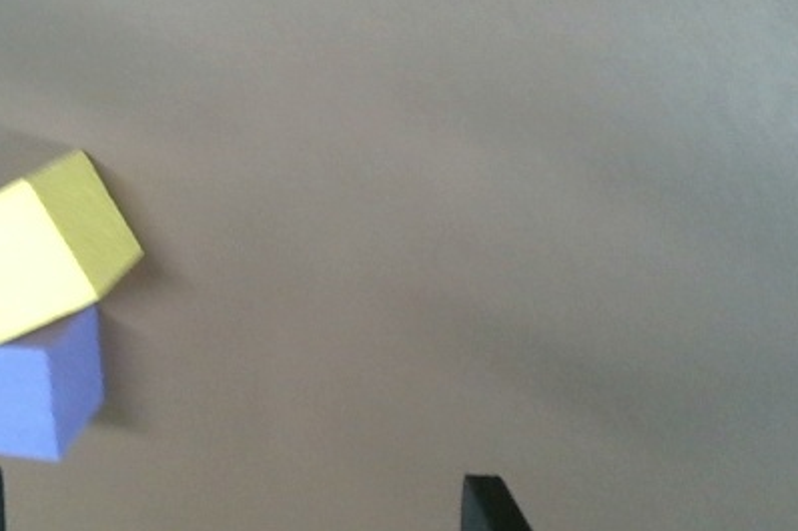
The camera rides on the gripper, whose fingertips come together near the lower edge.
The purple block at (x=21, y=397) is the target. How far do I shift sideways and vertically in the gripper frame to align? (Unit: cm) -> It's 11 cm left and 4 cm down.
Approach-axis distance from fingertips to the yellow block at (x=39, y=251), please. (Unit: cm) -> The yellow block at (x=39, y=251) is 18 cm ahead.
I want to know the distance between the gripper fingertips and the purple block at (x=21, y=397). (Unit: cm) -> I'd put it at 23 cm.
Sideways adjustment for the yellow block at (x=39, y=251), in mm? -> For the yellow block at (x=39, y=251): 96 mm left.
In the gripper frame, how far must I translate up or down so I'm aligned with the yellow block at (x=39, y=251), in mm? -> You'd move 34 mm up.
